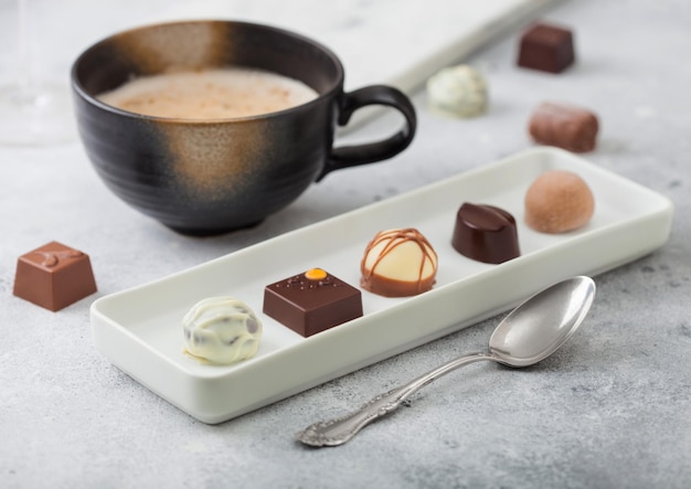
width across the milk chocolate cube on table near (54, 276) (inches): 1
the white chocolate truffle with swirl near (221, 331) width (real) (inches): 1
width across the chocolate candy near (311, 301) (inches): 1
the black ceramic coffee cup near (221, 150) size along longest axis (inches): 5
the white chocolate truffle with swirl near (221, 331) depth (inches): 23
